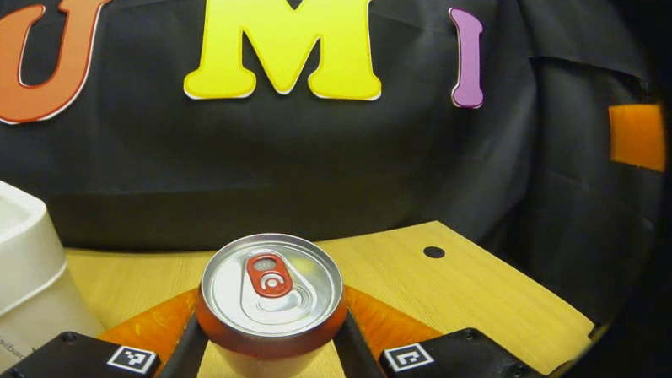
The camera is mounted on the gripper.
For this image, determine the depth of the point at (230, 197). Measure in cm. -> In camera coordinates, the point at (230, 197) has a depth of 42.2 cm.
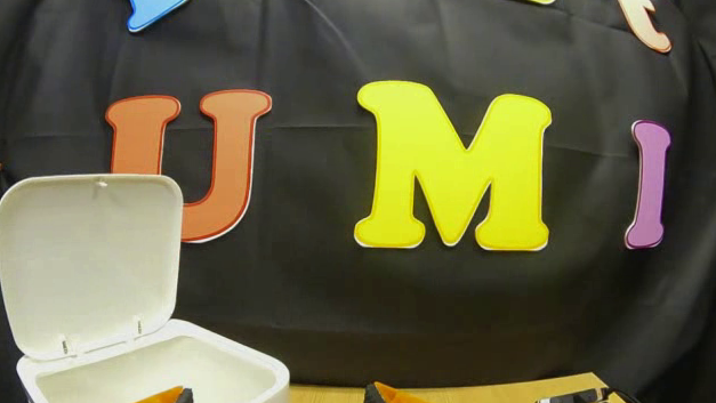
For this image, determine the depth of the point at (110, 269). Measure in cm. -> In camera coordinates, the point at (110, 269) has a depth of 26.5 cm.
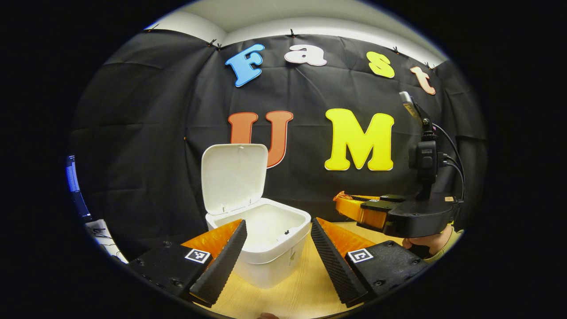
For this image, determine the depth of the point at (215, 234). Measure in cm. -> In camera coordinates, the point at (215, 234) has a depth of 9.9 cm.
